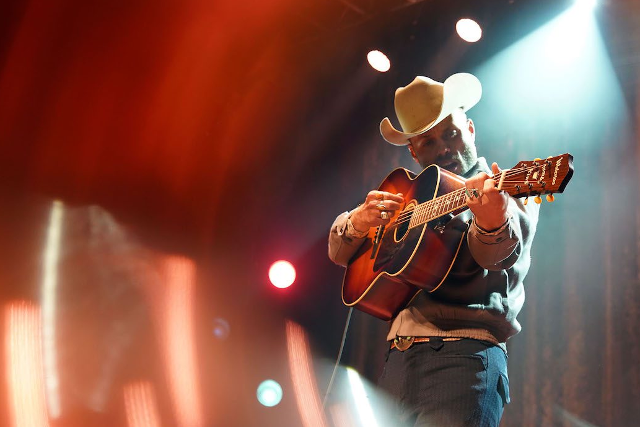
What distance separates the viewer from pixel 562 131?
3694 mm

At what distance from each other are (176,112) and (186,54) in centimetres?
40

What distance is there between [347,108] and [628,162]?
214cm

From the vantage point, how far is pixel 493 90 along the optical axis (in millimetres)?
4058

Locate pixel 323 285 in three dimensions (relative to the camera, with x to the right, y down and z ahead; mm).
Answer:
(28, 524, 4646)

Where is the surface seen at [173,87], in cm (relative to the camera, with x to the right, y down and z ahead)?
(-99, -86, 439)

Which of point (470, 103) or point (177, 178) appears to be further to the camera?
point (177, 178)

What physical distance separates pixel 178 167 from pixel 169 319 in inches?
41.6

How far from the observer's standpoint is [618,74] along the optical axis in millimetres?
3519

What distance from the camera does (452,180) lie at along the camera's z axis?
2.41 m

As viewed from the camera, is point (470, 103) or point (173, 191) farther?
point (173, 191)

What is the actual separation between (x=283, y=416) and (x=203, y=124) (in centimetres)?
212

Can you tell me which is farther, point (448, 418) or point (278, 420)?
point (278, 420)

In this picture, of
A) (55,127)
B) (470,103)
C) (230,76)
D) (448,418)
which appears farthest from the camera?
(230,76)

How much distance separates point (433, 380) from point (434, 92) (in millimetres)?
1305

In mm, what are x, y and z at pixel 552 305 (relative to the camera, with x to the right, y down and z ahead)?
(1305, 517, 3510)

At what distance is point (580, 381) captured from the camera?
328 centimetres

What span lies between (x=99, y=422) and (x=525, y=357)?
2388 millimetres

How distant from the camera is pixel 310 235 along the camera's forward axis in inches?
186

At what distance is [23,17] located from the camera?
366 cm

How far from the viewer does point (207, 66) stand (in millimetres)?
4538

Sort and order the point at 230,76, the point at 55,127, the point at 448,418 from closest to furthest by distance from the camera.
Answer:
the point at 448,418 < the point at 55,127 < the point at 230,76

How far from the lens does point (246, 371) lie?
425 cm
